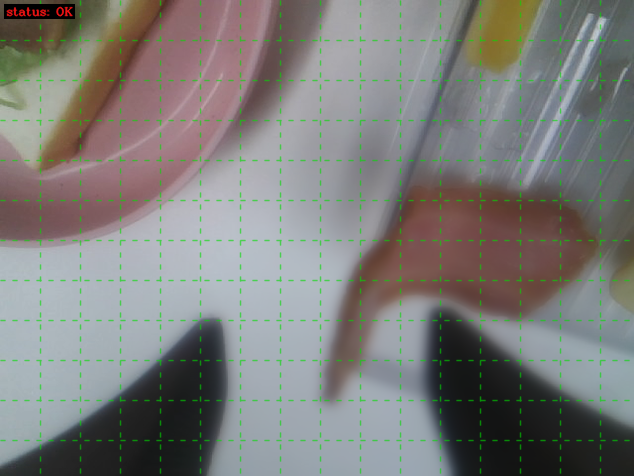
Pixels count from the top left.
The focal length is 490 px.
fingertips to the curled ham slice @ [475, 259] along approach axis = 5.9 cm
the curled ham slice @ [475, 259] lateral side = right
